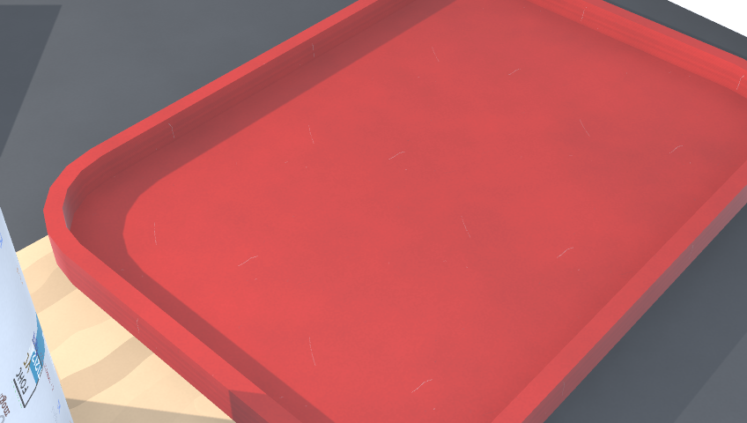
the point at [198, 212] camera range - 33.9 cm
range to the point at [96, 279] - 29.9 cm
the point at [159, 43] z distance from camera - 42.7 cm
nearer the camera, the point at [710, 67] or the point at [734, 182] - The point at [734, 182]
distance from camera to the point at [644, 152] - 36.8 cm
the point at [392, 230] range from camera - 33.4 cm
